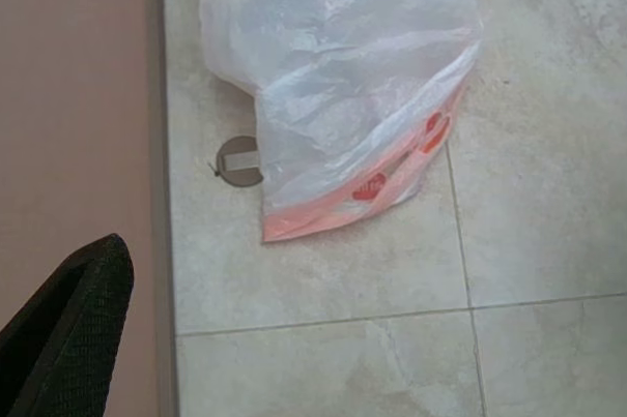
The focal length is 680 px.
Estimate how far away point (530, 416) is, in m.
0.66
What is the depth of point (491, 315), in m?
0.69
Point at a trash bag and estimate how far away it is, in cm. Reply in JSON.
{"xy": [340, 24], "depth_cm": 62.1}
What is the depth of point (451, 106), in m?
0.70
